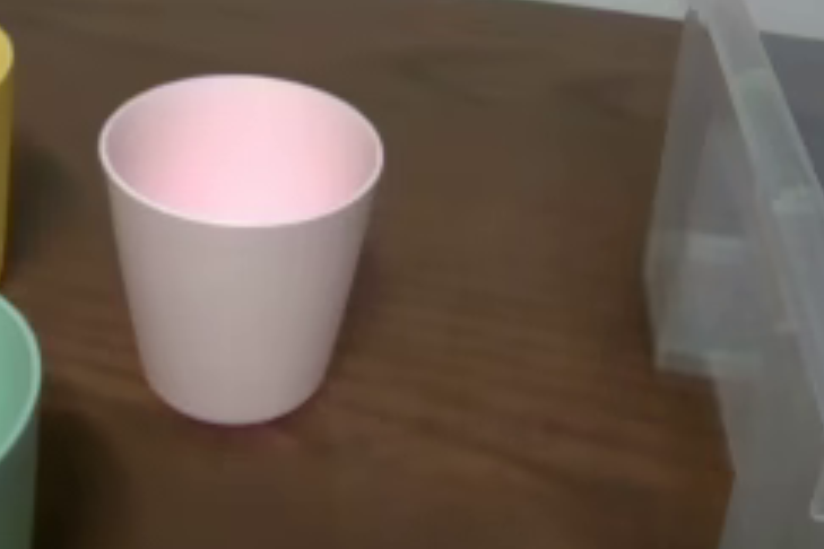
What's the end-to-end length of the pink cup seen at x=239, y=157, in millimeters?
101 millimeters.
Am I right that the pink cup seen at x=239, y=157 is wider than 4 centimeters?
Yes.
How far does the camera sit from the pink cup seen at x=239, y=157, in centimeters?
34.2 centimeters.
